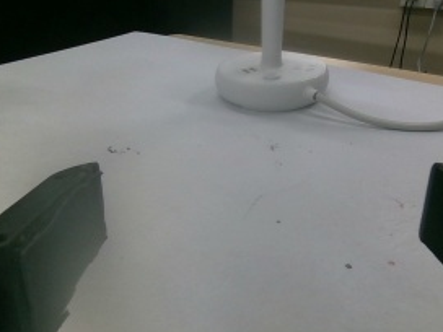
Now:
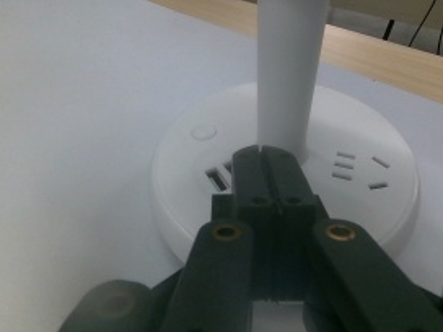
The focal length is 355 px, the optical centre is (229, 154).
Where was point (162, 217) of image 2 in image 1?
[225, 81]
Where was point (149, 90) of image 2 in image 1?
[202, 68]
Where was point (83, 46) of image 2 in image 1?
[159, 56]
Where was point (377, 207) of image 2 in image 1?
[308, 73]
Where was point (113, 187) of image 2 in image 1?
[194, 93]
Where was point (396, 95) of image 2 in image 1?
[330, 67]
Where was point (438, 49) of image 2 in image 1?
hidden
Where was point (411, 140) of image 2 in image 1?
[334, 78]
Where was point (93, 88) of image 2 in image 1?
[171, 69]
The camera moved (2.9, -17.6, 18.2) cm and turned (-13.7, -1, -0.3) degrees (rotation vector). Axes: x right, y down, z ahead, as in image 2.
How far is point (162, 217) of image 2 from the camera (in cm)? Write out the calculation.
Match in image 1: (225, 81)
Lens distortion: small
Corrected for the turn = (225, 81) rotated by (13.7, 1, 0.3) degrees = (232, -14)
Shift in y = -14 − 217 = -231 px
Pixels from centre = -14 − 154 = -168 px
Depth = (focal length × move down − pixels from centre × move ahead) ÷ shift = (355 × (-17.6) − (-168) × 18.2) ÷ (-231) = (-6248 − (-3057.6)) ÷ (-231) = -3190.4 ÷ (-231) = 13.8 cm
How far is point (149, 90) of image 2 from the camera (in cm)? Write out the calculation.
Match in image 1: (202, 68)
Lens distortion: small
Corrected for the turn = (202, 68) rotated by (13.7, 1, 0.3) degrees = (207, -29)
Shift in y = -29 − 90 = -119 px
Pixels from centre = -29 − 154 = -183 px
Depth = (focal length × move down − pixels from centre × move ahead) ÷ shift = (355 × (-17.6) − (-183) × 18.2) ÷ (-119) = (-6248 − (-3330.6)) ÷ (-119) = -2917.4 ÷ (-119) = 24.5 cm
